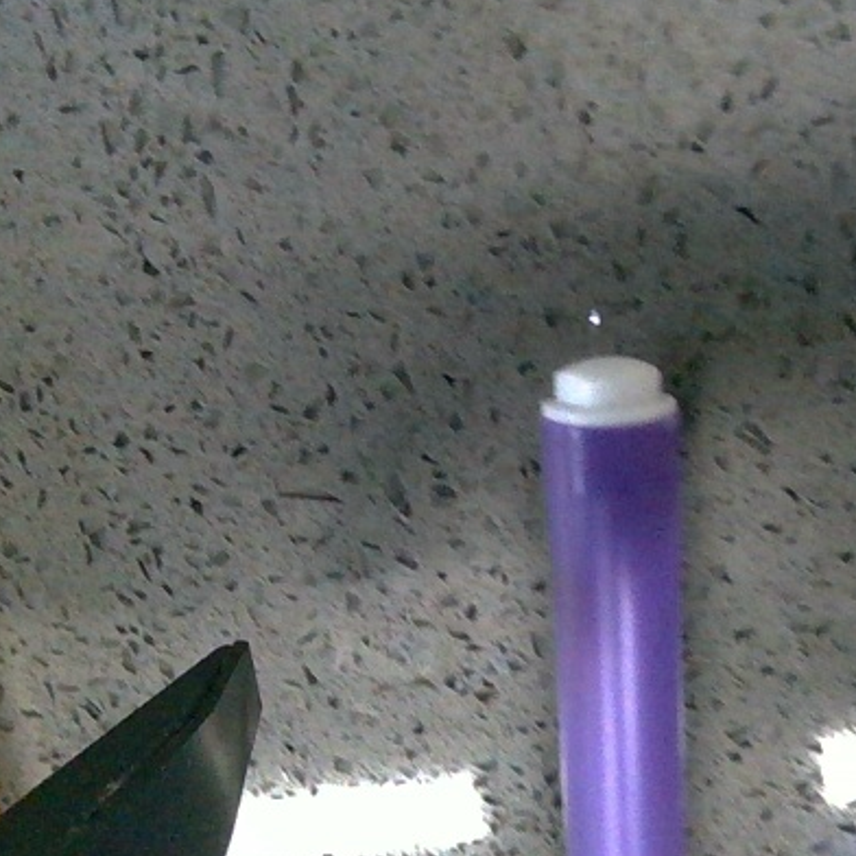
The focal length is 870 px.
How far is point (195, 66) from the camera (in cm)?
10.4
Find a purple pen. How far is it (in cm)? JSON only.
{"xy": [612, 415], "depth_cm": 9.4}
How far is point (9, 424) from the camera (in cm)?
11.8
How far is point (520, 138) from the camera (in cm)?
10.1
